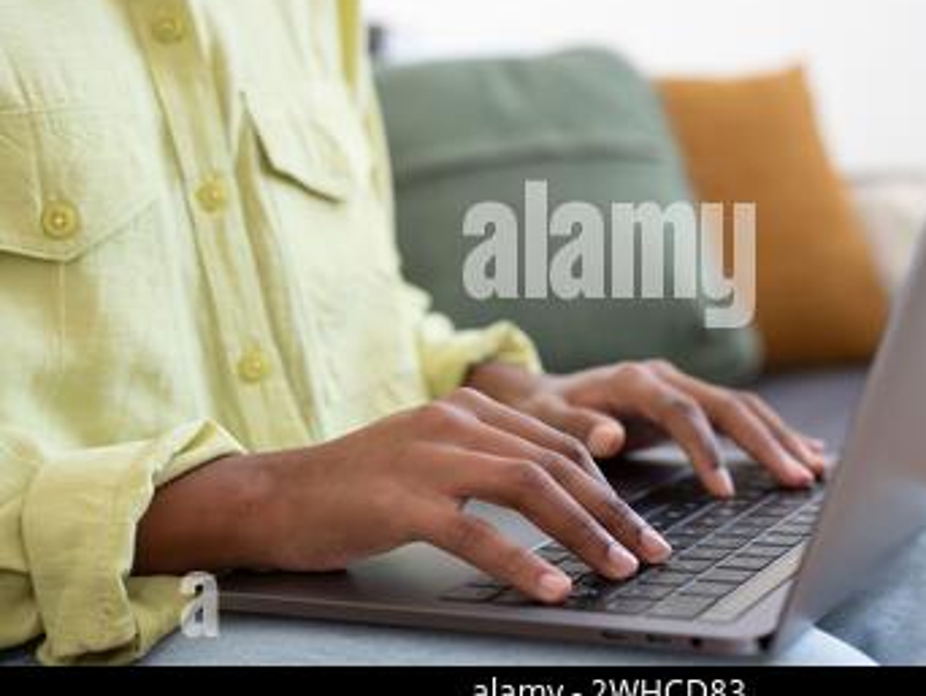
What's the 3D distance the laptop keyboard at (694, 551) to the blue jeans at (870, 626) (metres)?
0.10 m

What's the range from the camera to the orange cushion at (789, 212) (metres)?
2.31 m

